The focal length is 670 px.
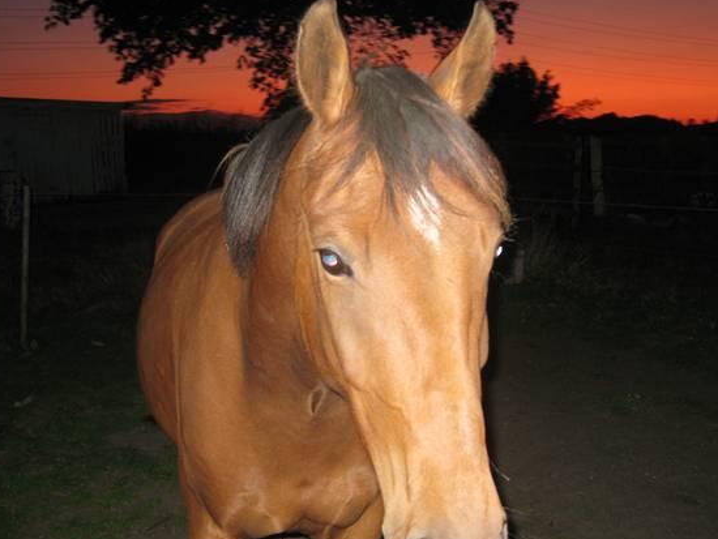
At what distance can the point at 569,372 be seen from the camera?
606 centimetres

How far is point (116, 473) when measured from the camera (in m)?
4.38

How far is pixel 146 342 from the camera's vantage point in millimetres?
3138

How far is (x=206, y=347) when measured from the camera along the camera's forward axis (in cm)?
218

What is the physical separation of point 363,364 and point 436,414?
195 millimetres

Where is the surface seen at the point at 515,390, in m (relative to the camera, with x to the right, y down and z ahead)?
(1.32, 1.03, 5.70)

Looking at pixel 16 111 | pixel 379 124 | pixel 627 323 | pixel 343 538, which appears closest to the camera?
pixel 379 124

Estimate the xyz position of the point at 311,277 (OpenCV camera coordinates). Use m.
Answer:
(-0.11, 0.02, 1.57)

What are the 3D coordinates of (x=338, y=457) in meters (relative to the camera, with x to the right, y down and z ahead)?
(-0.06, 0.58, 2.09)

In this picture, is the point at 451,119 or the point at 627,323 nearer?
the point at 451,119

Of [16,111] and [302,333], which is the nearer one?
[302,333]

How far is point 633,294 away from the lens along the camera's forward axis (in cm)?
804

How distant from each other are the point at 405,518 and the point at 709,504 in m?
3.46

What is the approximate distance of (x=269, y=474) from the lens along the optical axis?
6.83 feet

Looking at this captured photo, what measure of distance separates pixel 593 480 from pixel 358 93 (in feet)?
11.6

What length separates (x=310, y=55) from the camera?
1.55m

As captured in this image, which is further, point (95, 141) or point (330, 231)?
point (95, 141)

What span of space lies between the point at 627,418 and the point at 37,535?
410cm

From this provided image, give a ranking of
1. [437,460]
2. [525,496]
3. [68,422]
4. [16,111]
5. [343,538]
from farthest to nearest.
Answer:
[16,111] → [68,422] → [525,496] → [343,538] → [437,460]

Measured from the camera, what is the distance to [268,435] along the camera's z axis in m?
2.05

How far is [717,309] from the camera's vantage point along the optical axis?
7.24 metres

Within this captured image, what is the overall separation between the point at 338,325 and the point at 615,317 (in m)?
6.66

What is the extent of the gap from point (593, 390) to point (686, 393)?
724mm
